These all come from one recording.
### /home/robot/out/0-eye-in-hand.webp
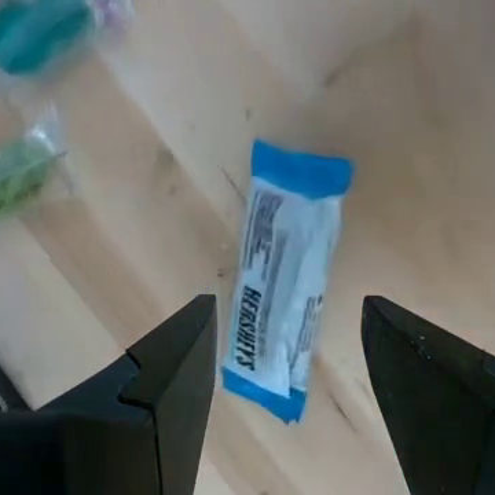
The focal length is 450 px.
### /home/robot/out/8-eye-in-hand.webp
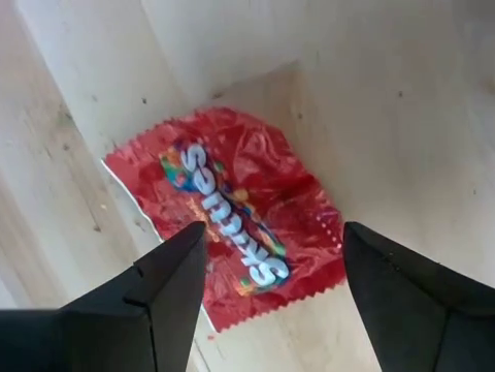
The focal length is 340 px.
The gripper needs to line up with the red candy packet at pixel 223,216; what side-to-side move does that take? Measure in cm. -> left: 2.1 cm
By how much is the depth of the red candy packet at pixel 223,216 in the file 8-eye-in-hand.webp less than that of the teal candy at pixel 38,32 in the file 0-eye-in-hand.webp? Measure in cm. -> 4.2 cm
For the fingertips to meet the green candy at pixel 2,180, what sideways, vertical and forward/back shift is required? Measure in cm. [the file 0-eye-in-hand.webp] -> left: 11.6 cm; up: 1.6 cm; forward: 8.4 cm
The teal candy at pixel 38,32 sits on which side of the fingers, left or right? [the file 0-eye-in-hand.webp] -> left
